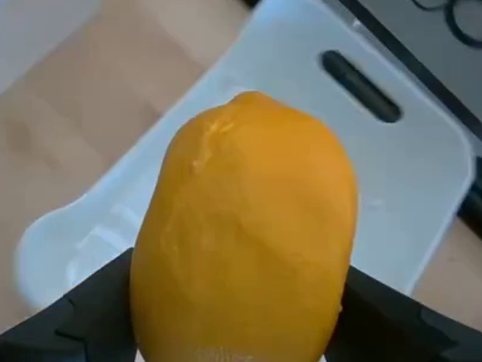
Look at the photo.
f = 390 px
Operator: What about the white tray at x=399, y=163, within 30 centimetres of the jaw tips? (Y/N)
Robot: Y
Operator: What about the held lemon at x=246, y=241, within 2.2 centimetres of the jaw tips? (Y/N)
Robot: N
